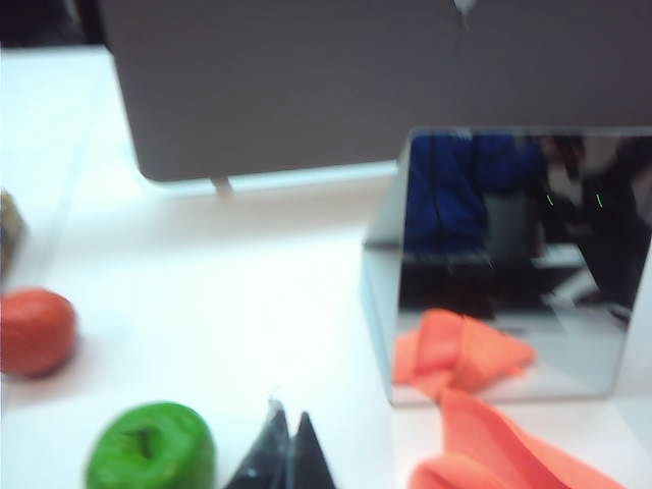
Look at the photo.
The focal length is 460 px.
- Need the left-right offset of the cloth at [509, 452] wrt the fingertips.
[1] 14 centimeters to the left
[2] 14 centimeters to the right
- 2
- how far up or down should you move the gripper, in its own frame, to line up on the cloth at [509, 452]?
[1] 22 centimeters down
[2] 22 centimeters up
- 1
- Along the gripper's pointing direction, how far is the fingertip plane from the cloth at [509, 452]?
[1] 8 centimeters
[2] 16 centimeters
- 2
